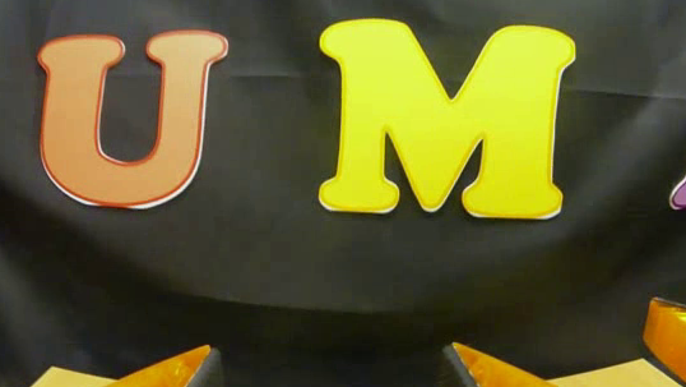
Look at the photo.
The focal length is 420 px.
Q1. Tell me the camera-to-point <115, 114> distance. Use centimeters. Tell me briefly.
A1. 39.8 centimetres or so.

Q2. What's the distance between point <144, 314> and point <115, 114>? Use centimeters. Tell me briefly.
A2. Roughly 27.7 centimetres.

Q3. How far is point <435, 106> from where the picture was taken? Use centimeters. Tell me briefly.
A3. Close to 41.1 centimetres.

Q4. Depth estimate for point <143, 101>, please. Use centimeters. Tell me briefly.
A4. 40.1 centimetres.

